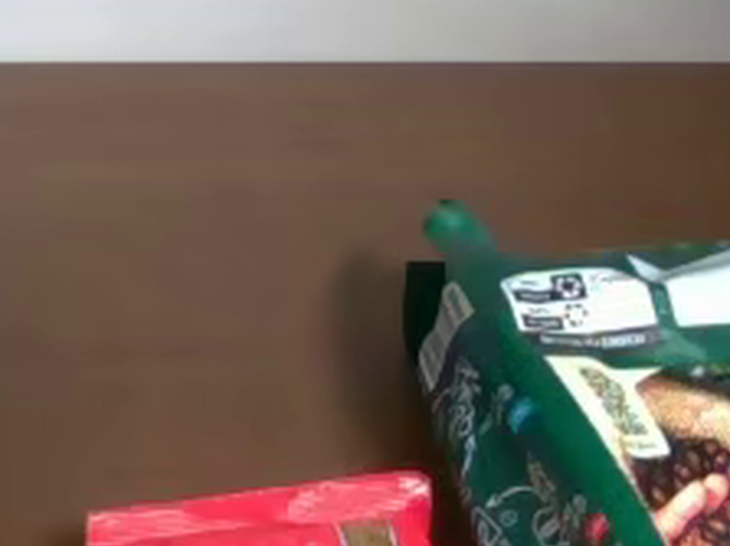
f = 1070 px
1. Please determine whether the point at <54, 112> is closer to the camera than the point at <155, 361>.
no
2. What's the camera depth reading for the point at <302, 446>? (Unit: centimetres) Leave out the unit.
36.1
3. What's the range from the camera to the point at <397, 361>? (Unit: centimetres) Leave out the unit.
40.5
